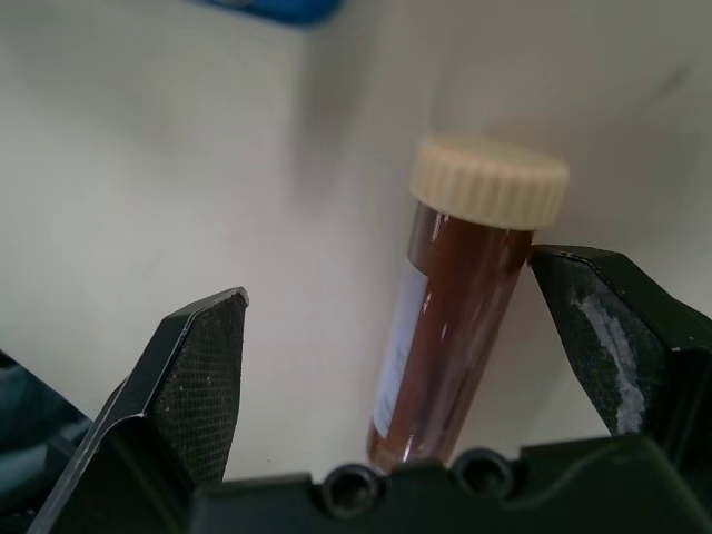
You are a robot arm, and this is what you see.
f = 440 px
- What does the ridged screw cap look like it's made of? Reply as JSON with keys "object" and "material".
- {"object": "screw cap", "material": "plastic"}
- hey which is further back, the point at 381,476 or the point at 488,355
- That's the point at 488,355.
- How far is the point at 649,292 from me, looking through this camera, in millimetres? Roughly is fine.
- Its depth is about 69 mm.
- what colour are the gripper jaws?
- Mostly black
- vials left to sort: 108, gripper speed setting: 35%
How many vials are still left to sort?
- 108 vials
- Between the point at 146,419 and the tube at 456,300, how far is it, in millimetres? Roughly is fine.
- Roughly 68 mm.
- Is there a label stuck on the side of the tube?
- Yes, there's a label on its side.
